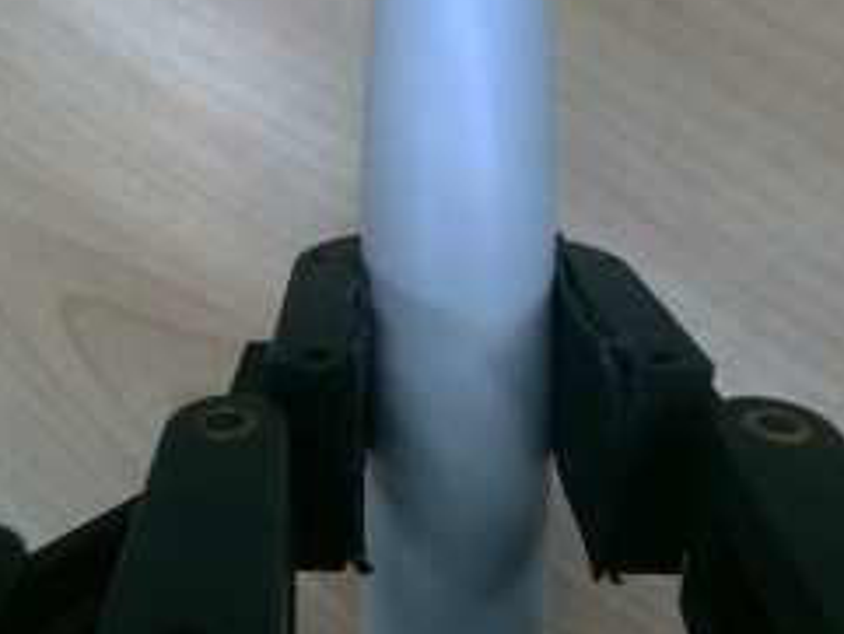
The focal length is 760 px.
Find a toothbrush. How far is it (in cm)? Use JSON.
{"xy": [453, 183], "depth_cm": 8.9}
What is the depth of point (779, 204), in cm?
14.5
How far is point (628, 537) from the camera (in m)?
0.077
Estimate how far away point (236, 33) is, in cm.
15.0
